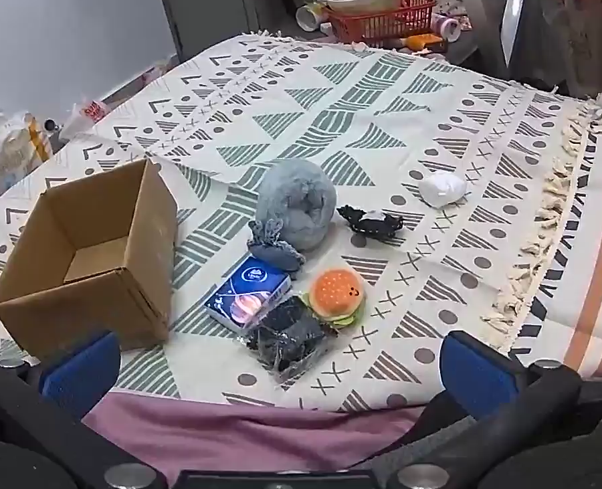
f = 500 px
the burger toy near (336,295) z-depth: 435 millimetres
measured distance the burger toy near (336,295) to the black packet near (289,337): 57 millimetres
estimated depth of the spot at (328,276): 452 millimetres
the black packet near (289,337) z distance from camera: 411 millimetres
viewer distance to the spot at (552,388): 79 millimetres
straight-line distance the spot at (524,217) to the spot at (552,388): 472 millimetres
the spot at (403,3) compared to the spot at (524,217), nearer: The spot at (524,217)
